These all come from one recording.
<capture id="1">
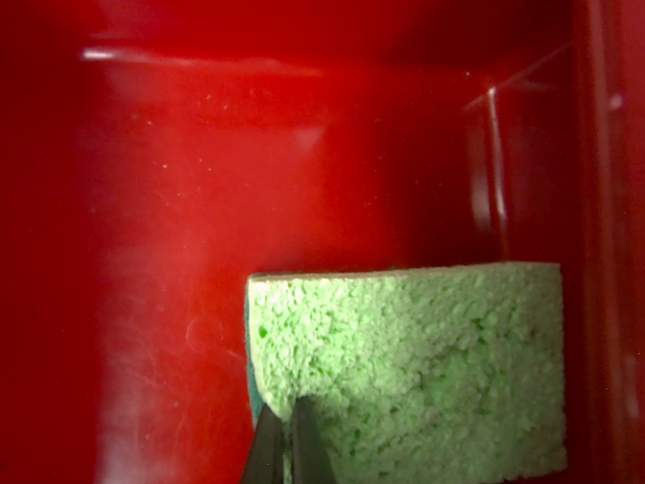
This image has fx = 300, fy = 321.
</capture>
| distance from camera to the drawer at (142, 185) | 10.8 centimetres |
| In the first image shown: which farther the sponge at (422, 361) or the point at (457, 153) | the point at (457, 153) |
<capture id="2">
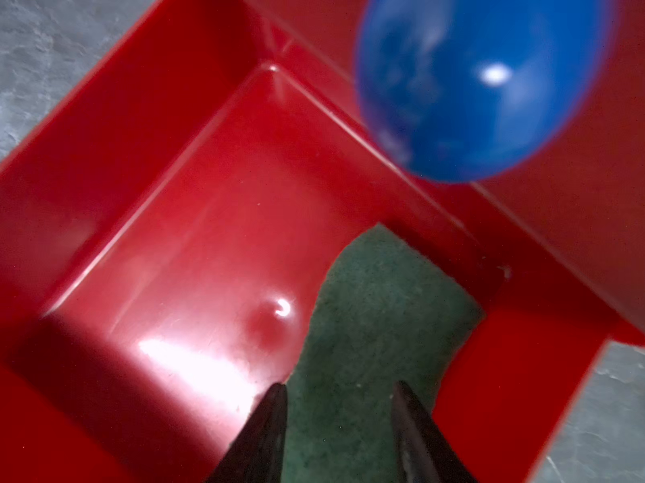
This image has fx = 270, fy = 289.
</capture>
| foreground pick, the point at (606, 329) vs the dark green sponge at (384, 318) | the point at (606, 329) |
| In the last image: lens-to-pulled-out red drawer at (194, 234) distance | 14.7 centimetres |
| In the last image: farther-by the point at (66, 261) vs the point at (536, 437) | 4.8 centimetres |
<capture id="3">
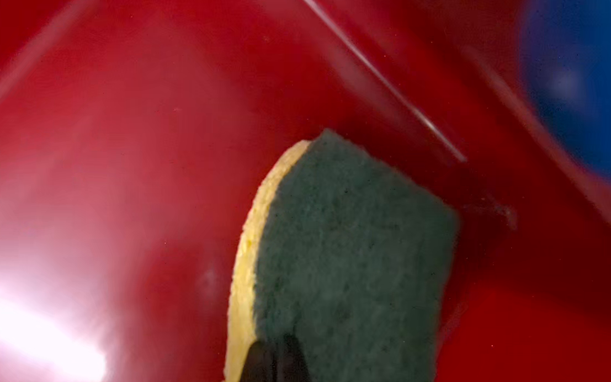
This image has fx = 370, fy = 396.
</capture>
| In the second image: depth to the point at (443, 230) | 14.8 centimetres |
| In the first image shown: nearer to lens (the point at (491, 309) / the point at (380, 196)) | the point at (491, 309) |
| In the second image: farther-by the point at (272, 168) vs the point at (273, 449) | 7.5 centimetres |
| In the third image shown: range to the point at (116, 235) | 12.3 centimetres |
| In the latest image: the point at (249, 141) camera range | 13.6 centimetres |
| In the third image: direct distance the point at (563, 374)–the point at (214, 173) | 12.1 centimetres |
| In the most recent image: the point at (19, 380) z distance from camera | 11.5 centimetres |
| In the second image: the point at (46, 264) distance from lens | 12.4 centimetres |
